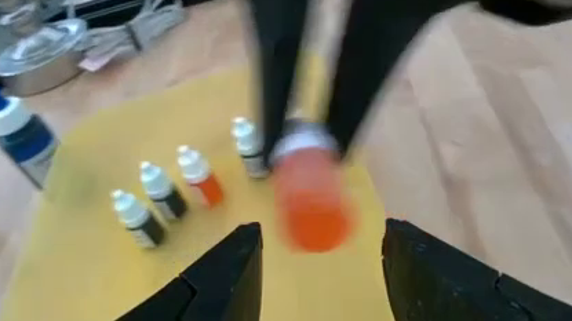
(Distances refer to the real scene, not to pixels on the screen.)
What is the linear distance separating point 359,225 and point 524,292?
0.204 metres

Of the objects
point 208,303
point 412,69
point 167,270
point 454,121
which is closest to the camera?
point 208,303

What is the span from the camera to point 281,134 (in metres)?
0.135

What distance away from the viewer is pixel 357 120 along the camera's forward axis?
13.5 centimetres

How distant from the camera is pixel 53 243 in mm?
330

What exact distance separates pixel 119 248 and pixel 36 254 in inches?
2.81

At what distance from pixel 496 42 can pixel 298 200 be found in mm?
315

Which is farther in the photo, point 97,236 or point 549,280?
point 97,236

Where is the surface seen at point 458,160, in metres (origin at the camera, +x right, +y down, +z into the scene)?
(0.110, 0.000, 0.286)

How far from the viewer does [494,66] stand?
1.119 feet

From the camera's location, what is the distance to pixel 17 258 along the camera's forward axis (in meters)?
0.329

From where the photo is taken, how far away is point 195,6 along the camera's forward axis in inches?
22.81

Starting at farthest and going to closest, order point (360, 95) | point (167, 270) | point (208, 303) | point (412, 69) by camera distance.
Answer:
point (412, 69) > point (167, 270) > point (360, 95) > point (208, 303)

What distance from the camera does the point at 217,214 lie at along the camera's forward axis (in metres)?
0.308

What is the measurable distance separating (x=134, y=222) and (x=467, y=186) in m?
0.207

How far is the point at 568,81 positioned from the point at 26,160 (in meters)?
0.382

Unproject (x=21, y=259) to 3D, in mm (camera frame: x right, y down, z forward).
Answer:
(-197, 74, 327)

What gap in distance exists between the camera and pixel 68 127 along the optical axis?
0.446 meters

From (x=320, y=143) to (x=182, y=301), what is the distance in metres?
0.075

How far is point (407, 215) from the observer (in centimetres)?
26.7

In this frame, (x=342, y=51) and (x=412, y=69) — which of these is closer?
(x=342, y=51)

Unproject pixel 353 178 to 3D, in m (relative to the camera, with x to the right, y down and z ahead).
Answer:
(0.045, 0.012, 0.299)

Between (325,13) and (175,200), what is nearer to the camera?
(175,200)
